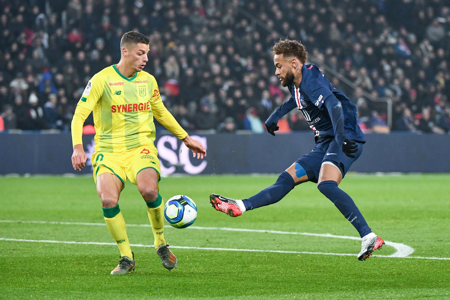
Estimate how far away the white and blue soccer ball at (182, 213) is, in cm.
991.4
